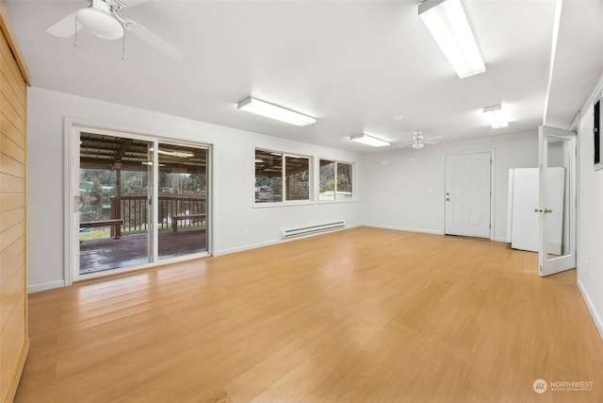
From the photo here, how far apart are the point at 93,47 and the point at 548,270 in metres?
5.62

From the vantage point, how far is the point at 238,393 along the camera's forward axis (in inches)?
56.4

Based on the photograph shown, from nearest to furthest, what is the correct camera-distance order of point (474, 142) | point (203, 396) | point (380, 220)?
point (203, 396), point (474, 142), point (380, 220)

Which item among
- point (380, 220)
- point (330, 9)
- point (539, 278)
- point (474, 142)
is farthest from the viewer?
point (380, 220)

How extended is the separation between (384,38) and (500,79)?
1.64 meters

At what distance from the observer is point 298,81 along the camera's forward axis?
2.73m

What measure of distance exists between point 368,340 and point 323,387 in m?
0.60

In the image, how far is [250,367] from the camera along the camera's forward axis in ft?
5.38

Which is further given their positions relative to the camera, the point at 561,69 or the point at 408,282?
the point at 408,282

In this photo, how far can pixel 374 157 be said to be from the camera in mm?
7625

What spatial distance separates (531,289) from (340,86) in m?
3.21

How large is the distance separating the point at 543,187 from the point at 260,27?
387cm

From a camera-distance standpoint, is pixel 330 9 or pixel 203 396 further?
pixel 330 9

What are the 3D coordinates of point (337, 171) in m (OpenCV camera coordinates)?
(1.05, -0.87, 7.27)

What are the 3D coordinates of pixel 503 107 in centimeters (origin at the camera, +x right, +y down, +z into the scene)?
(286, -134, 355)

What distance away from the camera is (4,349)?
1.29m

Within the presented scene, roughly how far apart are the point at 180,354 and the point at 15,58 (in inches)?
89.0

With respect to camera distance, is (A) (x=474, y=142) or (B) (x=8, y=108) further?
(A) (x=474, y=142)

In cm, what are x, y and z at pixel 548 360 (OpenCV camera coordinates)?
(166, 106, 169)

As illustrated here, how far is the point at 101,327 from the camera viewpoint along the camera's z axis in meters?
2.13

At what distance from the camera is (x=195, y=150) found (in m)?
4.38

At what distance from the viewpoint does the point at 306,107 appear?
3.56 m

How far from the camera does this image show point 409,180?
6902 millimetres
